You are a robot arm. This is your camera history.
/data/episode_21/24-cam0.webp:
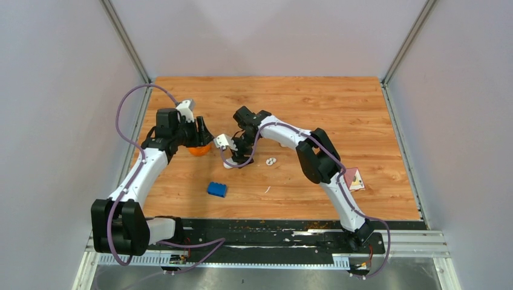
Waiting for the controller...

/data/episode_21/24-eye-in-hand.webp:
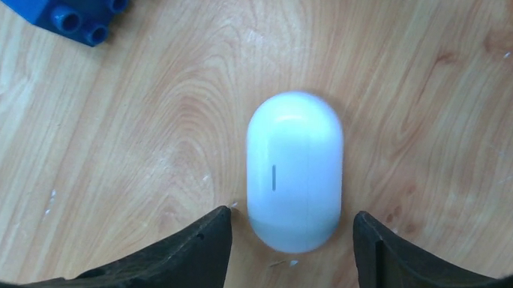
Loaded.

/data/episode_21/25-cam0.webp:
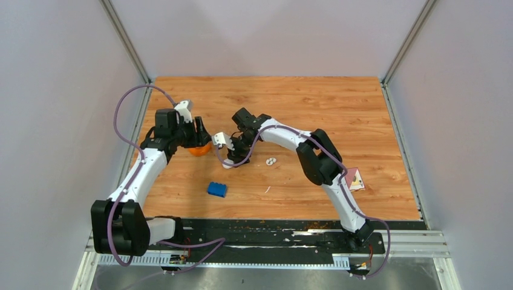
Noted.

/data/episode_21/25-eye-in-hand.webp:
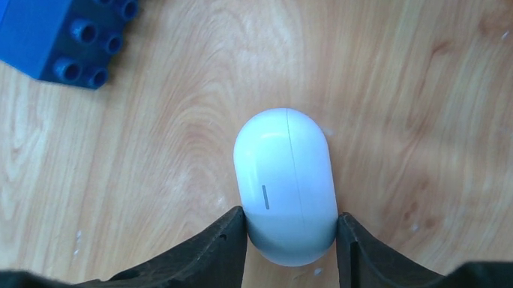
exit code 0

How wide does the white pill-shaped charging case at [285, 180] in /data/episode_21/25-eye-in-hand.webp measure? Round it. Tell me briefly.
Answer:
0.04 meters, roughly.
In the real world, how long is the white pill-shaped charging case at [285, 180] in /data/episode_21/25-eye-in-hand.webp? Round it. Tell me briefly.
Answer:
It's 0.07 meters long.
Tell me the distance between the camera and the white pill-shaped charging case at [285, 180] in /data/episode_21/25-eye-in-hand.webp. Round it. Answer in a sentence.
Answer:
The white pill-shaped charging case at [285, 180] in /data/episode_21/25-eye-in-hand.webp sits about 0.13 meters away.
